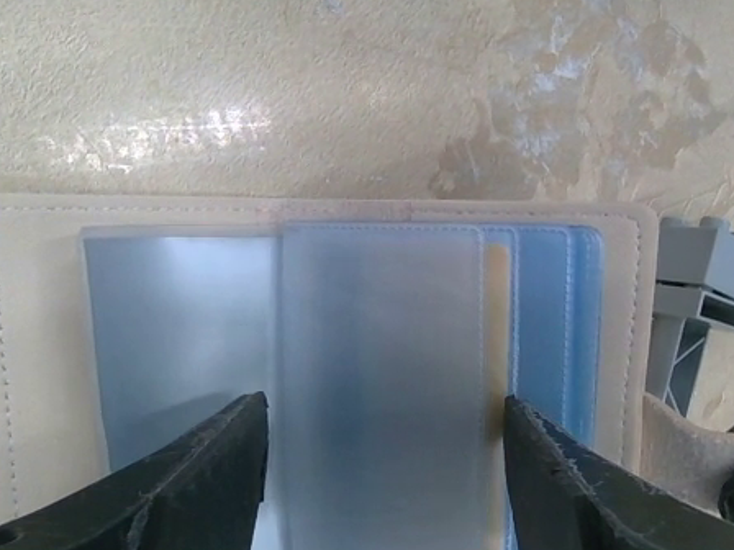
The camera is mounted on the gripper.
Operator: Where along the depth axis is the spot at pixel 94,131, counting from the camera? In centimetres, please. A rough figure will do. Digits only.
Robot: 15
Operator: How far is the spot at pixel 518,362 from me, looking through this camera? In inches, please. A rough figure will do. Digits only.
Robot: 6
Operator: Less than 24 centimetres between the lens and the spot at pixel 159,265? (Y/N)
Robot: Y
